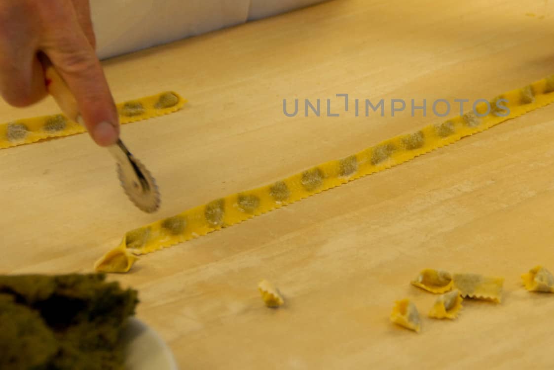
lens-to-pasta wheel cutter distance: 34 in
